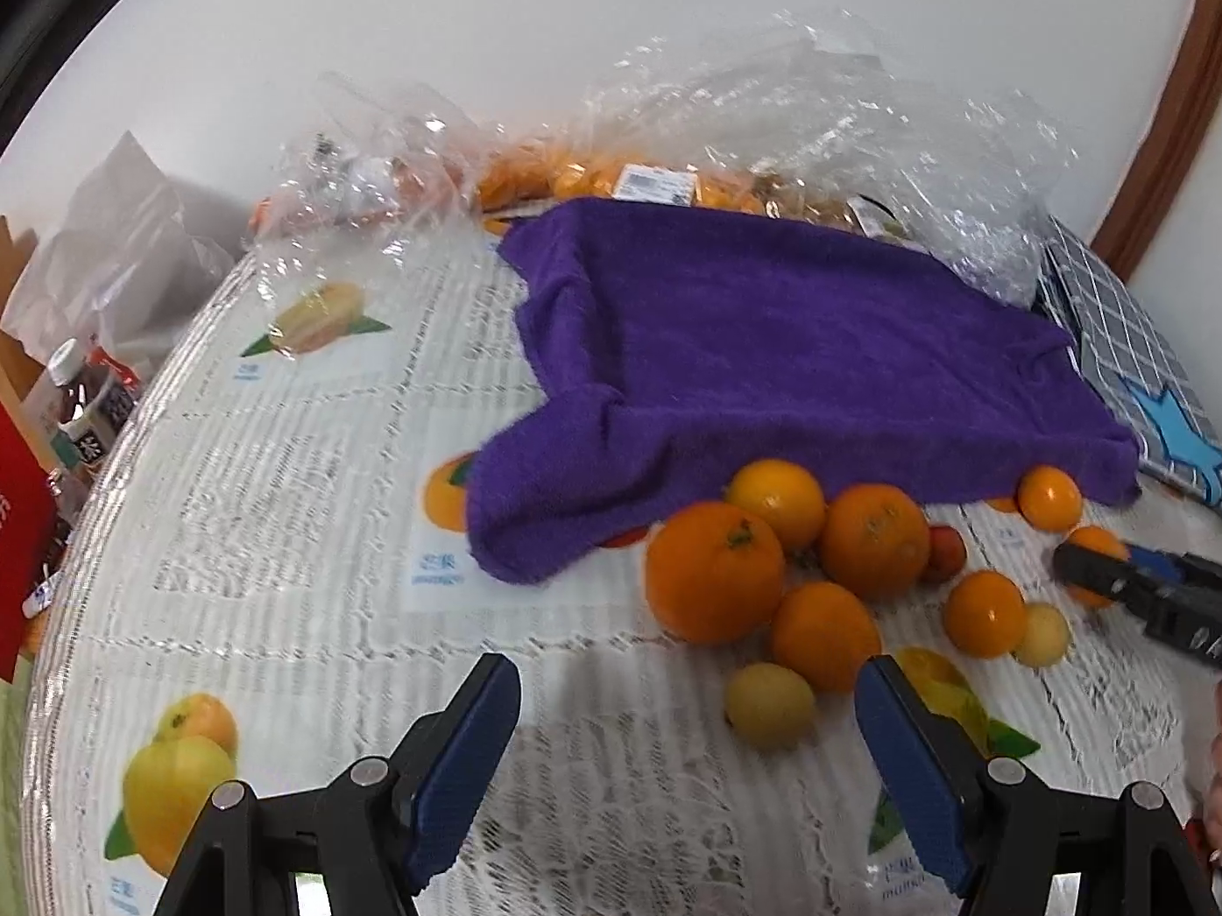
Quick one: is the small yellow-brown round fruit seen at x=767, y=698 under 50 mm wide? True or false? true
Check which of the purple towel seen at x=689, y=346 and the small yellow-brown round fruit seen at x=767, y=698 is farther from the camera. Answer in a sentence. That's the purple towel.
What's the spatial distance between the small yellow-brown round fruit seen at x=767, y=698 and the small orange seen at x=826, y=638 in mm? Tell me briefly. Roughly 24 mm.
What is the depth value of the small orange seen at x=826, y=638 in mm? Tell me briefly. Depth: 147 mm.
